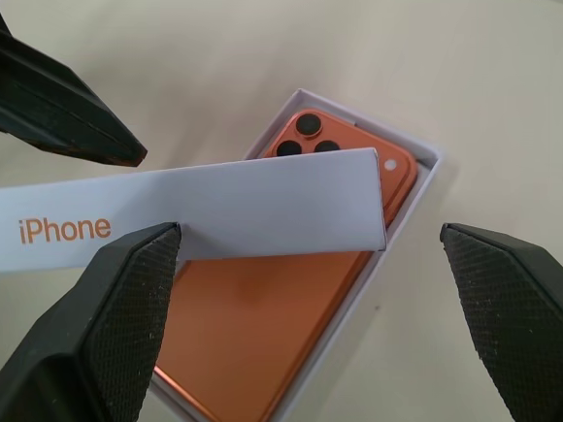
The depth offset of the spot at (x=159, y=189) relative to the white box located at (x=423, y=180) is -9.4 cm.
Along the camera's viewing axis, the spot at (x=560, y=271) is 6.9 cm out.
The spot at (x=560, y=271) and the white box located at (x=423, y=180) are 13.2 cm apart.
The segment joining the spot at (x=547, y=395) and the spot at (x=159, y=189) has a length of 9.4 cm.
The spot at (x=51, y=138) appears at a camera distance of 12.0 cm.
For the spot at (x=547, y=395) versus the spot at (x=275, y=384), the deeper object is the spot at (x=275, y=384).
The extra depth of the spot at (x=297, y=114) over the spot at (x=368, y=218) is 10.1 cm.
